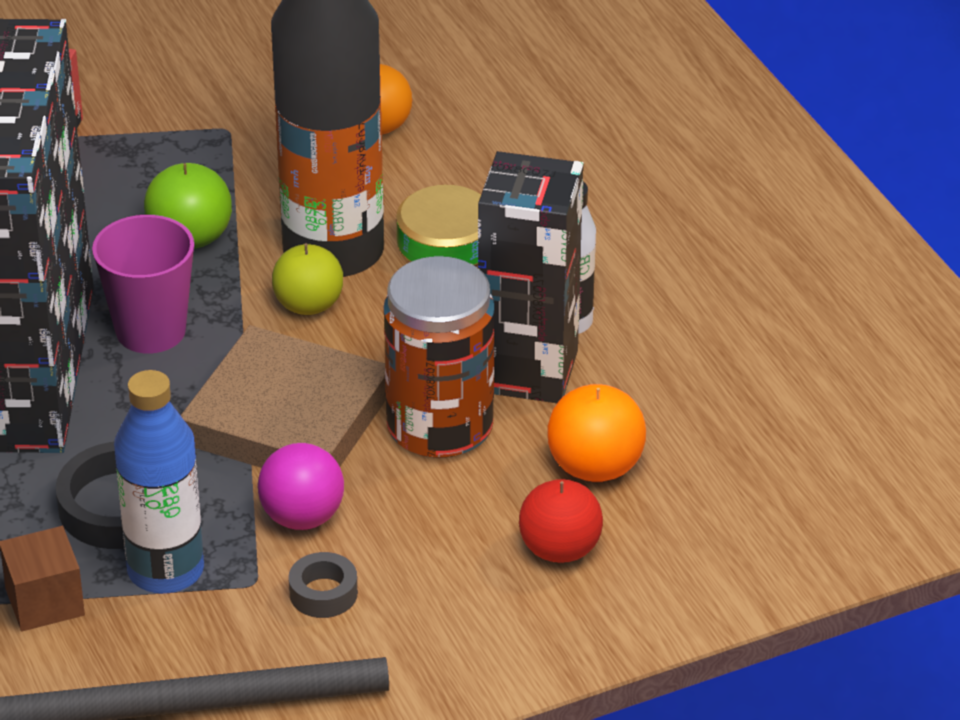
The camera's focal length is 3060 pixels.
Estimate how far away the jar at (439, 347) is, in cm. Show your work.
Physical size ~ 16.0 cm
Opposite edges: (439, 257), (439, 457)
Apparent size = 457 - 257 = 200 px
Depth = focal length * physical size / apparent size = 3060 * 16.0 / 200 = 244.8 cm
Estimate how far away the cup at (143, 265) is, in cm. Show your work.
Physical size ~ 11.3 cm
Opposite edges: (143, 215), (143, 352)
Apparent size = 352 - 215 = 137 px
Depth = focal length * physical size / apparent size = 3060 * 11.3 / 137 = 252.4 cm
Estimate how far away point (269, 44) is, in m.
2.873
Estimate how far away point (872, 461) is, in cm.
243.2
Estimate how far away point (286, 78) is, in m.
2.489
